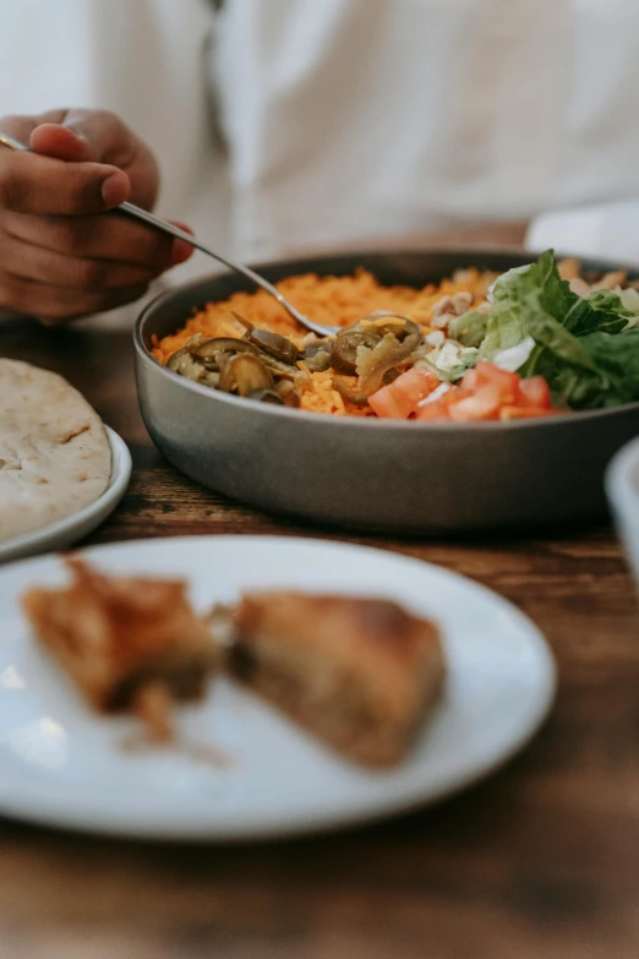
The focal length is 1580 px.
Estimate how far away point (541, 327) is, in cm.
69.7
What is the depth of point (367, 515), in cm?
65.5
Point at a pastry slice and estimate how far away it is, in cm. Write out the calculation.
Pixel: (340, 669)
Edge pixels: (233, 620), (431, 706)
Span in the image = sqrt((431 - 233)^2 + (706 - 620)^2) = 216 px
True span ≈ 7.0 cm
Depth = focal length * true span / span in the image = 1580 * 7.0 / 216 = 51.2 cm
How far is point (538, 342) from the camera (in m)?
0.700
